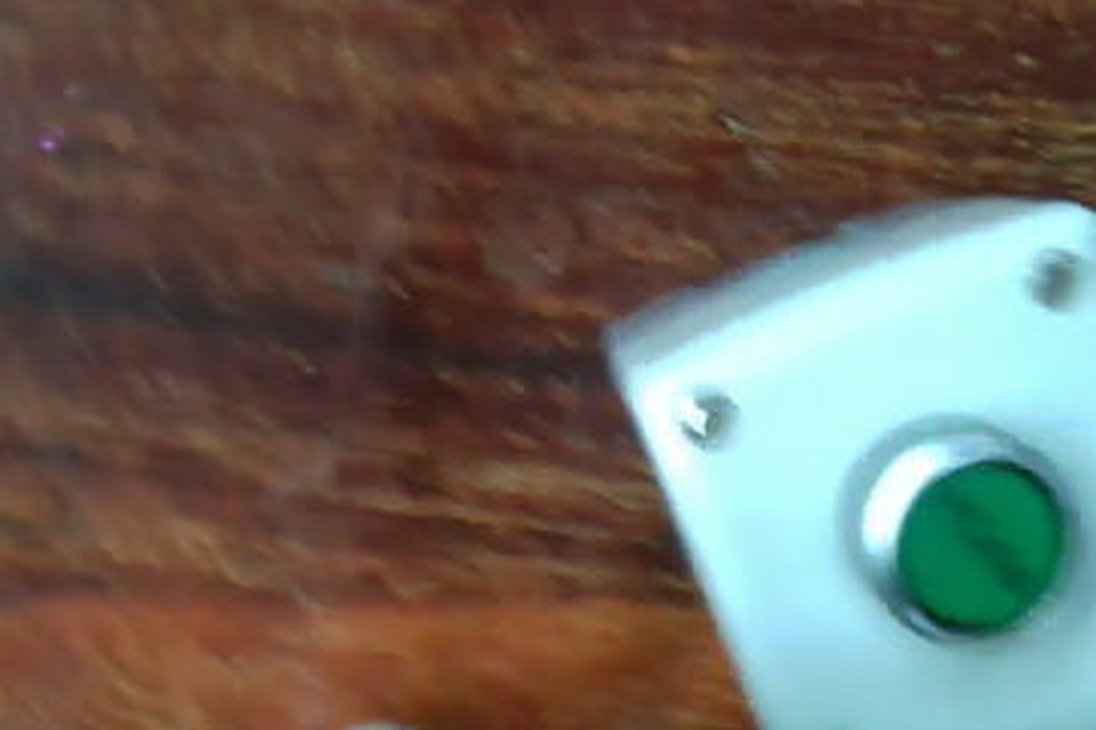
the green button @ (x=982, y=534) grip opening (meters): 0.021
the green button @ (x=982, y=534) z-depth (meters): 0.182
